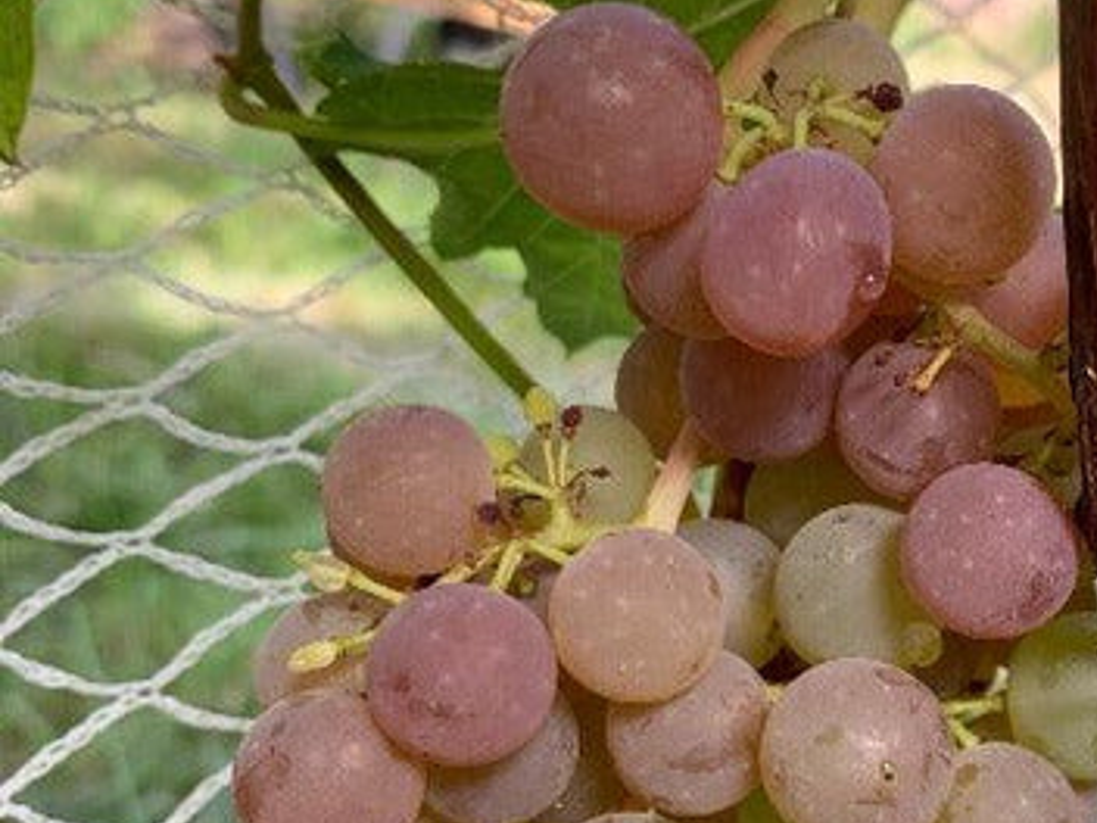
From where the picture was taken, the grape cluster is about 27.4 centimetres away.
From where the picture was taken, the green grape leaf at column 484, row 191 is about 35.1 centimetres away.
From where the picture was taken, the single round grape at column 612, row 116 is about 26.4 centimetres away.
